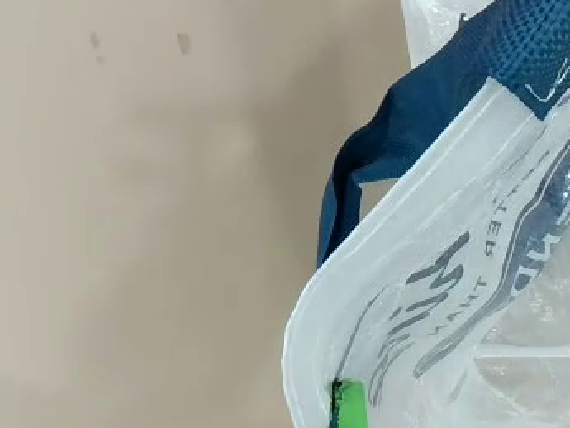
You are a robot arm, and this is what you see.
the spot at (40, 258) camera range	368 millimetres
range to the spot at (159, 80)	355 millimetres
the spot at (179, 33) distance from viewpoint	351 millimetres
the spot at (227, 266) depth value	370 millimetres
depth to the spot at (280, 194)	365 millimetres
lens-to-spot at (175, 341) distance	376 millimetres
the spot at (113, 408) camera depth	382 millimetres
